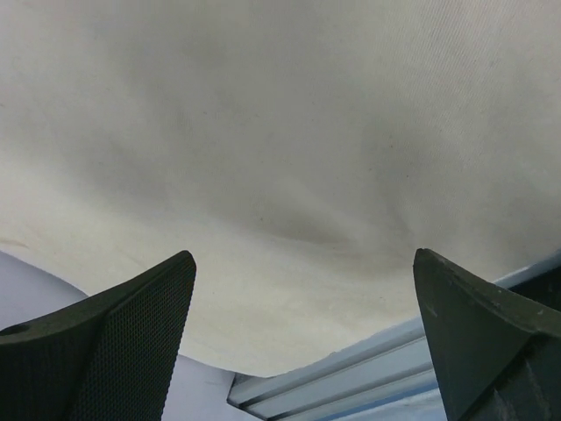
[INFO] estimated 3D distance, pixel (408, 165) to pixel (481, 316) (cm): 6.3
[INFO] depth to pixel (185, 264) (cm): 13.9
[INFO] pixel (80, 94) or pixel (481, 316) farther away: pixel (80, 94)
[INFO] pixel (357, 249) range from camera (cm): 17.0
